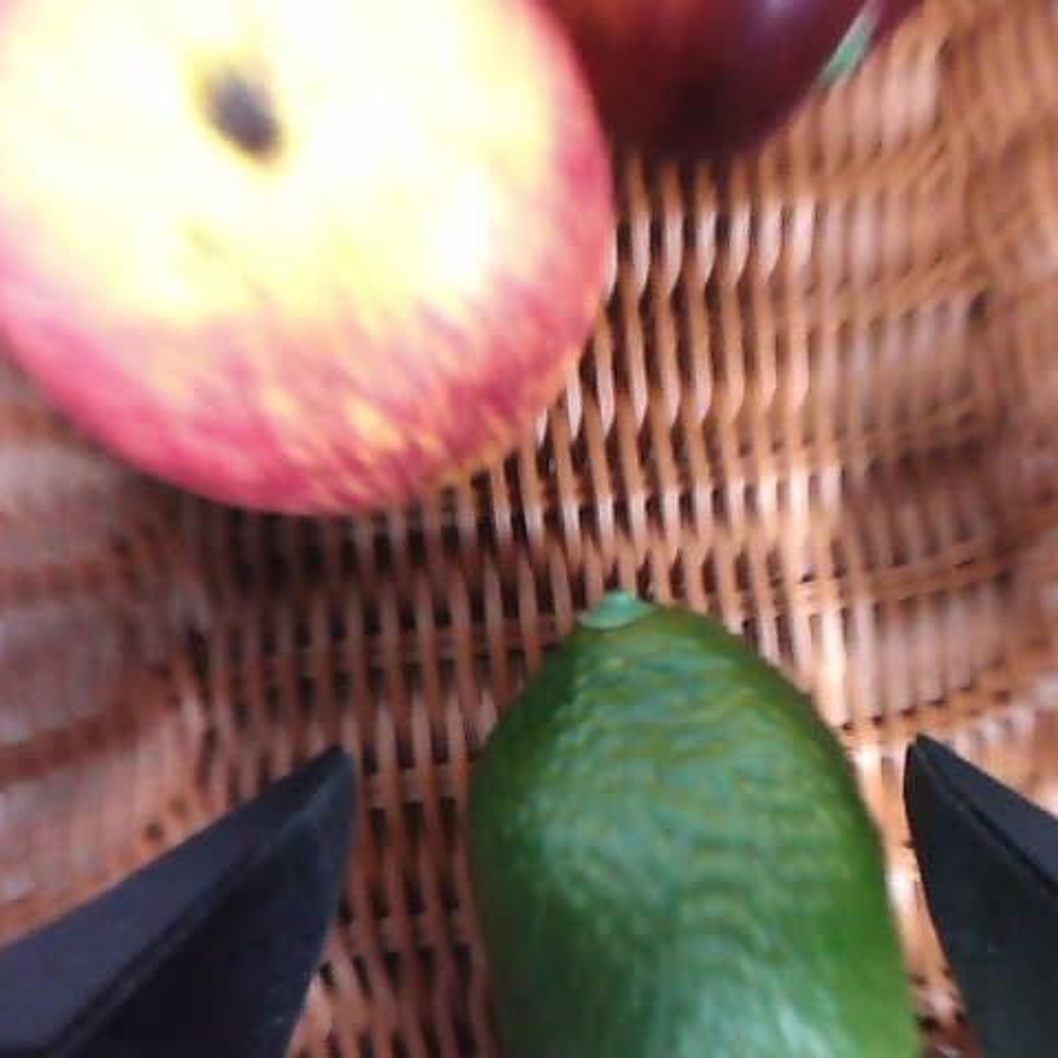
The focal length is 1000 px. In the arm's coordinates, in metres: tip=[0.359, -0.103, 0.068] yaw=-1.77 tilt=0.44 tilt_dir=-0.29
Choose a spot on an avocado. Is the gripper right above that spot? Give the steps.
Avocado: at (673, 862)
Spot straight below the gripper: (641, 770)
Gap right in the picture ~ 0.004 m
Gap up in the picture ~ -0.007 m
Picture right, in the arm's axes = (cos(yaw), sin(yaw)) = (cos(-1.77), sin(-1.77)) = (-0.198, -0.980)
Picture up, in the arm's axes = (-sin(yaw), cos(yaw)) = (0.980, -0.198)
Move = gap right * picture right + gap up * picture up = 0.004 * (-0.198, -0.980) + (-0.007) * (0.980, -0.198) = (-0.008, -0.003) m
Goal = tip + move = (0.359, -0.103) + (-0.008, -0.003) = (0.351, -0.106) m
Length of the move = sqrt((-0.008)**2 + (-0.003)**2) = 0.009 m
Lined up (within 0.02 m)? 0.009 < 0.02, so yes
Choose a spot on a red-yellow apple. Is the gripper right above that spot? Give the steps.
Red-yellow apple: at (267, 245)
Spot straight below the gripper: (641, 770)
Gap right in the picture ~ -0.036 m
Gap up in the picture ~ 0.054 m
Picture right, in the arm's axes = (cos(yaw), sin(yaw)) = (cos(-1.77), sin(-1.77)) = (-0.198, -0.980)
Picture up, in the arm's axes = (-sin(yaw), cos(yaw)) = (0.980, -0.198)
Move = gap right * picture right + gap up * picture up = -0.036 * (-0.198, -0.980) + 0.054 * (0.980, -0.198) = (0.060, 0.025) m
Goal = tip + move = (0.359, -0.103) + (0.060, 0.025) = (0.419, -0.078) m
Length of the move = sqrt(0.060**2 + 0.025**2) = 0.065 m
Lined up (within 0.02 m)? 0.065 >= 0.02, so no
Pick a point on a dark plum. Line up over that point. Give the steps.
Dark plum: at (706, 54)
Spot straight below the gripper: (641, 770)
Gap right in the picture ~ 0.008 m
Gap up in the picture ~ 0.086 m
Picture right, in the arm's axes = (cos(yaw), sin(yaw)) = (cos(-1.77), sin(-1.77)) = (-0.198, -0.980)
Picture up, in the arm's axes = (-sin(yaw), cos(yaw)) = (0.980, -0.198)
Move = gap right * picture right + gap up * picture up = 0.008 * (-0.198, -0.980) + 0.086 * (0.980, -0.198) = (0.083, -0.025) m
Goal = tip + move = (0.359, -0.103) + (0.083, -0.025) = (0.442, -0.128) m
Length of the move = sqrt(0.083**2 + (-0.025)**2) = 0.087 m
Lined up before the move (within 0.02 m)? 0.087 >= 0.02, so no
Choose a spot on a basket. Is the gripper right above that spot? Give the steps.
Basket: at (838, 508)
Spot straight below the gripper: (641, 770)
Gap right in the picture ~ 0.035 m
Gap up in the picture ~ 0.036 m
Picture right, in the arm's axes = (cos(yaw), sin(yaw)) = (cos(-1.77), sin(-1.77)) = (-0.198, -0.980)
Picture up, in the arm's axes = (-sin(yaw), cos(yaw)) = (0.980, -0.198)
Move = gap right * picture right + gap up * picture up = 0.035 * (-0.198, -0.980) + 0.036 * (0.980, -0.198) = (0.028, -0.041) m
Goal = tip + move = (0.359, -0.103) + (0.028, -0.041) = (0.387, -0.144) m
Length of the move = sqrt(0.028**2 + (-0.041)**2) = 0.050 m
Lined up (within 0.02 m)? 0.050 >= 0.02, so no
